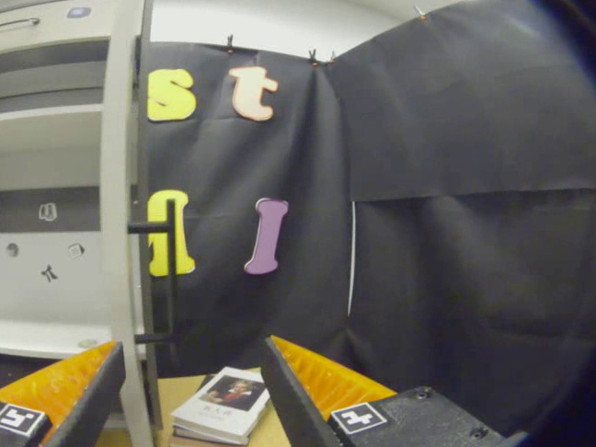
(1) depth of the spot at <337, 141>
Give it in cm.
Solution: 114.6 cm
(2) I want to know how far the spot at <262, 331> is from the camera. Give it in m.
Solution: 1.025 m
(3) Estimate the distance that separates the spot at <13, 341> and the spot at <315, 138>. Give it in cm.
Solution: 116.9 cm
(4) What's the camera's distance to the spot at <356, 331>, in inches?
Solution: 45.0 in
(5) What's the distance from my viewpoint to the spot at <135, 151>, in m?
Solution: 0.344 m
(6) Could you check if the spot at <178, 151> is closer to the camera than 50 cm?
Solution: no
